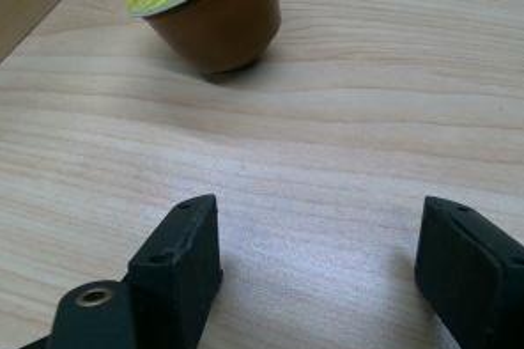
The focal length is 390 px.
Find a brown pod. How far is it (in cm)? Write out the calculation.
Location: (218, 31)
Edge pixels: (161, 36), (273, 36)
Span in pixels = 273 - 161 = 112 px
Real span: about 3.8 cm
Distance = focal length * real span / span in pixels = 390 * 3.8 / 112 = 13.2 cm
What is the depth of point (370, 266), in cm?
10.8
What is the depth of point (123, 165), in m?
0.125
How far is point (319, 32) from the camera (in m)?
0.158
